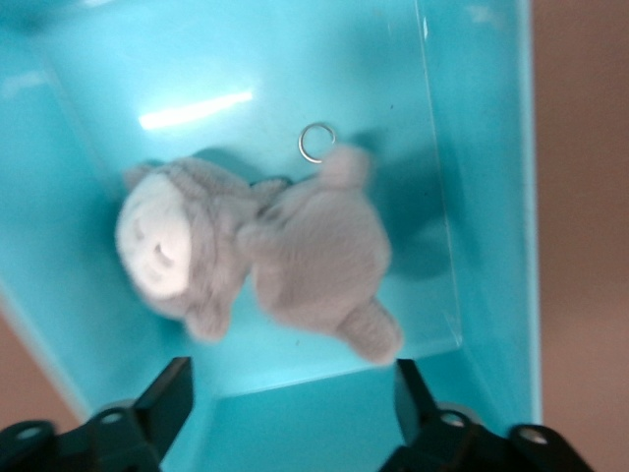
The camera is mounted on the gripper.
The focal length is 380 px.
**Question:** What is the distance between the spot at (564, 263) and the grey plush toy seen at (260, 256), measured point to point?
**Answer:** 23.1 cm

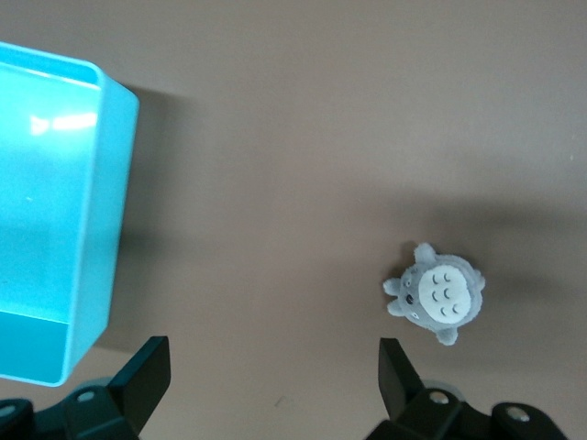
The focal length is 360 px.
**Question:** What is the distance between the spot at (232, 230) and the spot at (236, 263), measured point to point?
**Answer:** 4.2 cm

